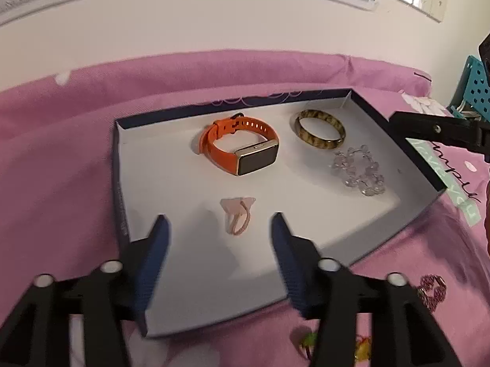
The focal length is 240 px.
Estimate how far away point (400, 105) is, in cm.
32.9
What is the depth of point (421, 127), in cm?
12.4
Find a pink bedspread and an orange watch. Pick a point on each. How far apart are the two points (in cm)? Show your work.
Pink bedspread: pixel (22, 201), depth ≈ 16.5 cm
Orange watch: pixel (250, 158), depth ≈ 19.9 cm
Difference in the image plane ≈ 21.0 cm
Depth difference = 19.9 - 16.5 = 3.4 cm
Straight-line distance = √(difference in the image plane² + depth difference²) = √(21.0² + 3.4²) = 21.3 cm
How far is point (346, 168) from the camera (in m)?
0.223
